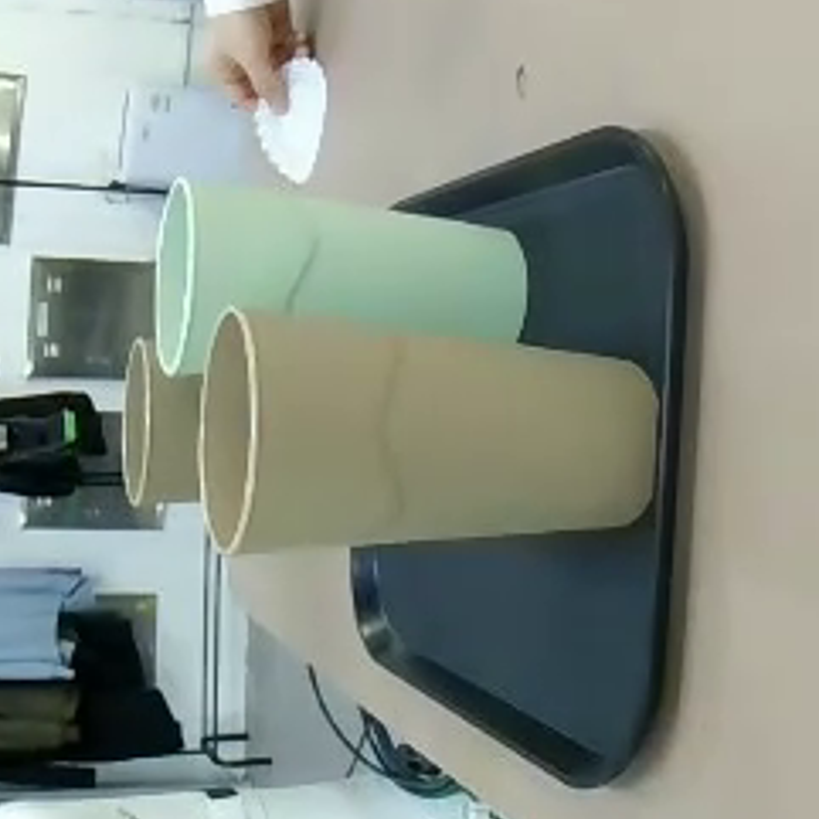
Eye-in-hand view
The span of the tan cup @ 344,433 from edge to edge is 6.9 cm.
Between the mint cup @ 239,246 and the tan cup @ 344,433, the one more in the foreground is the tan cup.
The actual length of the tan cup @ 344,433 is close to 16.8 cm.
